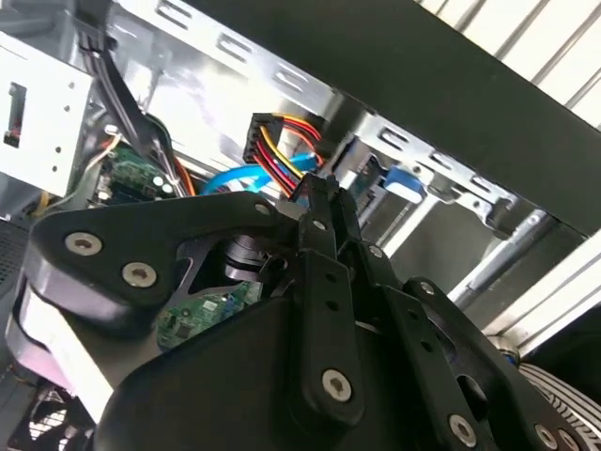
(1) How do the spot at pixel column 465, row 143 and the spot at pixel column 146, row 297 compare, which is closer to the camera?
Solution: spot at pixel column 146, row 297
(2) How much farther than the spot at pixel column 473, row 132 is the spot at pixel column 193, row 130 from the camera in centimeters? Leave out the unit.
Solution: 18.1
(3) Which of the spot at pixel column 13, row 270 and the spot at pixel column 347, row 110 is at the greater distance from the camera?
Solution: spot at pixel column 13, row 270
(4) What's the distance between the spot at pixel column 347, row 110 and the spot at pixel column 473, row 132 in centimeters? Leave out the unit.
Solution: 4.9
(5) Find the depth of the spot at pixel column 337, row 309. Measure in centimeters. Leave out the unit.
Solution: 8.2
